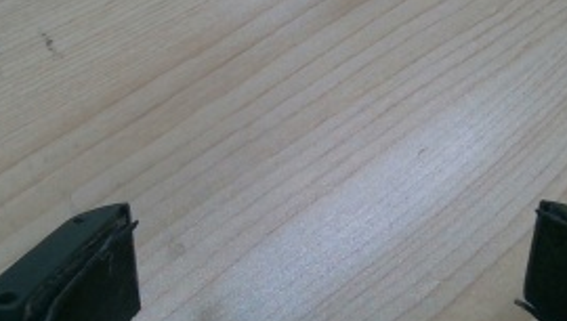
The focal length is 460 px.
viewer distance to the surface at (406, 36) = 17.6 cm.
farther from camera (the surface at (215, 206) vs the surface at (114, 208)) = The surface at (215, 206).
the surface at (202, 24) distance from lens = 18.2 cm.
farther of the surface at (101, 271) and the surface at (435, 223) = The surface at (435, 223).
